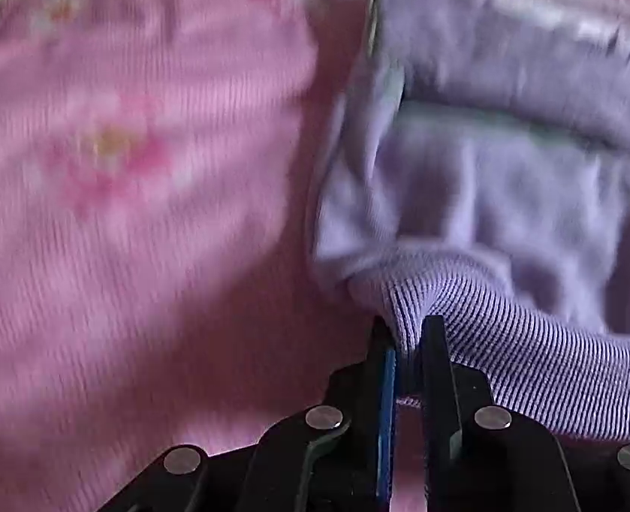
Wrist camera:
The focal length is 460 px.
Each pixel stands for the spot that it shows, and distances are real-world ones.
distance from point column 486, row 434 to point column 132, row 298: 13.3cm.
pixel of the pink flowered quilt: column 60, row 182
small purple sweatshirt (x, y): column 525, row 182
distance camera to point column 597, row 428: 10.5cm.
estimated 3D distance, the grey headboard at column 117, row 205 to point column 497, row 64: Not in frame.
